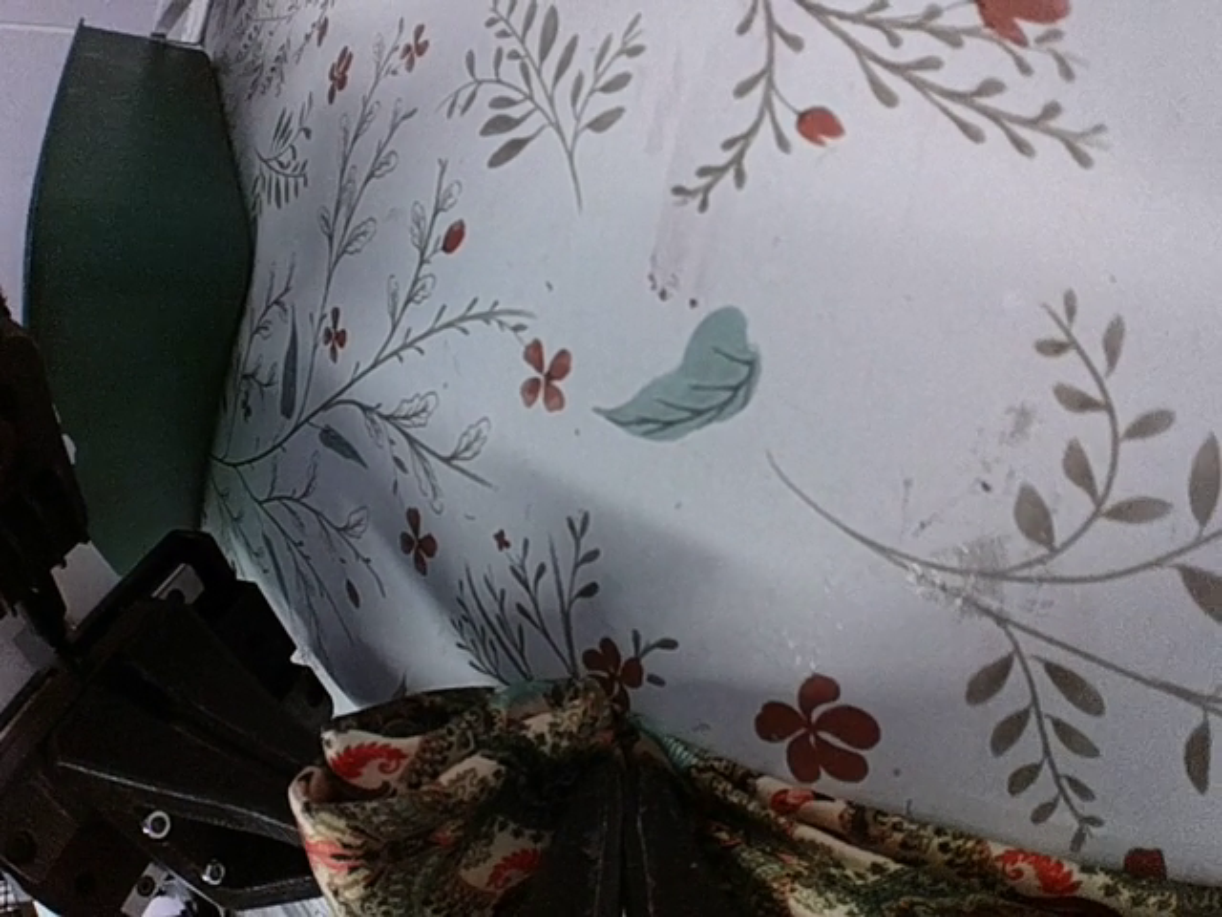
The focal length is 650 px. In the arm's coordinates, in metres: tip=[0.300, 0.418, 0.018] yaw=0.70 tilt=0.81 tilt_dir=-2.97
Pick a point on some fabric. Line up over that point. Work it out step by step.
Fabric: at (732, 367)
Spot straight below the gripper: (647, 773)
Error right in the image ≈ 0.016 m
Error up in the image ≈ 0.064 m
Image right, in the arm's axes = (cos(yaw), sin(yaw)) = (cos(0.70), sin(0.70)) = (0.765, 0.644)
Image up, in the arm's axes = (-sin(yaw), cos(yaw)) = (-0.644, 0.765)
Move = error right × image right + error up × image up = 0.016 × (0.765, 0.644) + 0.064 × (-0.644, 0.765) = (-0.029, 0.059) m
Target = tip + move = (0.300, 0.418) + (-0.029, 0.059) = (0.271, 0.477) m
Length of the move = √((-0.029)² + 0.059²) = 0.066 m
Lined up before moving (within 0.02 m)? 0.066 ≥ 0.02, so no
